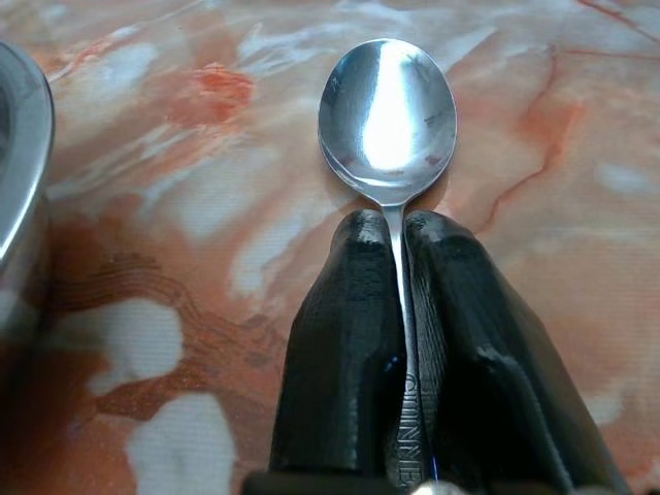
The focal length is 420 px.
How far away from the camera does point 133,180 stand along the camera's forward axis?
0.14 meters

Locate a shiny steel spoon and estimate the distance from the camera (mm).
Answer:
[388, 107], 130 mm

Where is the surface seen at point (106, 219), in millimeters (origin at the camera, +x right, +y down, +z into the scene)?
(-70, -8, 131)

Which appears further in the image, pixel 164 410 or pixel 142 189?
pixel 142 189

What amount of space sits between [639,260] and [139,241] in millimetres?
135

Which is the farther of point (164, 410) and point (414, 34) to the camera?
point (414, 34)

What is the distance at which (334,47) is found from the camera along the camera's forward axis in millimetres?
182

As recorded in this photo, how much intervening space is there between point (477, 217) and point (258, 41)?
137mm

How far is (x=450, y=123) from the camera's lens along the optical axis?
134 mm

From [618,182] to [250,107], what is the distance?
125 mm

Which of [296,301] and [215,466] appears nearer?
[215,466]

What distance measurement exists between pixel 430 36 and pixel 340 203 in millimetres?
106

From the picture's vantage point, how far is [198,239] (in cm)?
12.1

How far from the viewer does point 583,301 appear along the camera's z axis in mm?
98

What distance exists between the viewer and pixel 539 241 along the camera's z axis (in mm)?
109

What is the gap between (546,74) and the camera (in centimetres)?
15.6

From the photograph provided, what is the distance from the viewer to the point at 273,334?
10.0cm

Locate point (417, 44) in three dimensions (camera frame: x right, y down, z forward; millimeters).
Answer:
(37, -85, 177)
